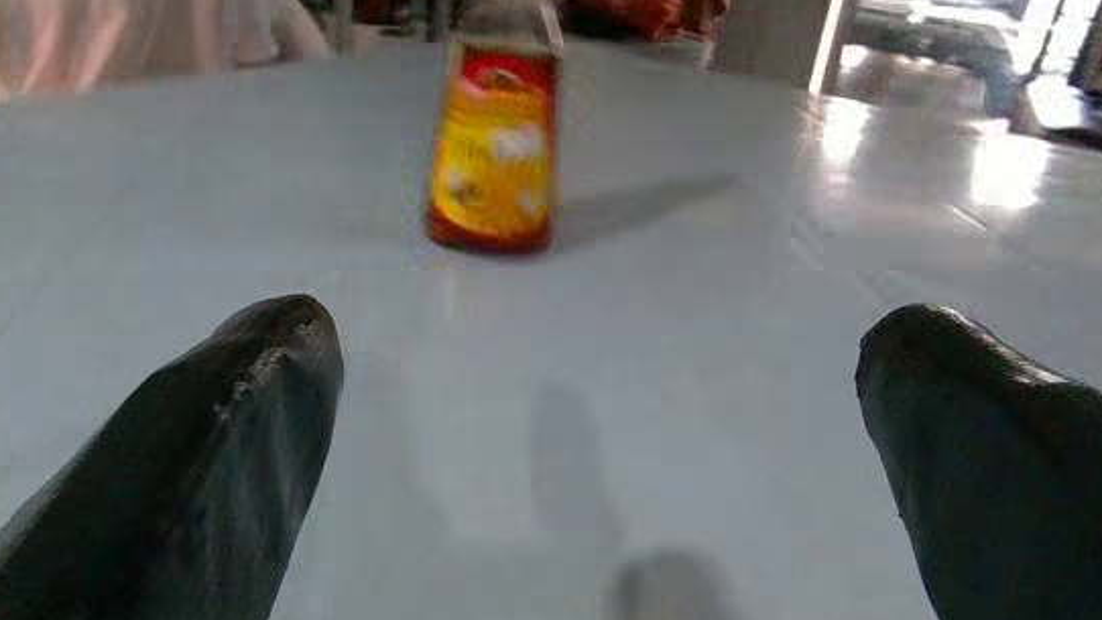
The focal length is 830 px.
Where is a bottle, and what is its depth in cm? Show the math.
Location: (493, 192)
Opposite edges: (454, 39), (559, 47)
Apparent size = √((559 − 454)² + (47 − 39)²) = 105 px
Real size ≈ 4.3 cm
Depth = focal length × real size / apparent size = 830 × 4.3 / 105 = 34.0 cm
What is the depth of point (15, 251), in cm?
32.6
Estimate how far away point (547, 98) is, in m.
0.34
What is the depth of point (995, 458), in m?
0.08
